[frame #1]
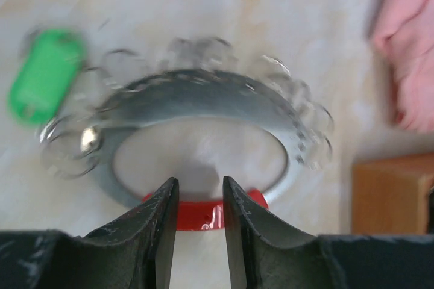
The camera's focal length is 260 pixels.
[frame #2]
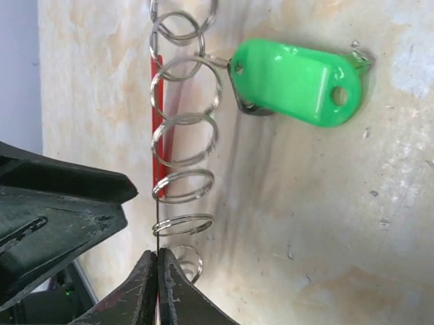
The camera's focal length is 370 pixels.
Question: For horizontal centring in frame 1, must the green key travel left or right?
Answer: right

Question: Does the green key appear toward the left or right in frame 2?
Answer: right

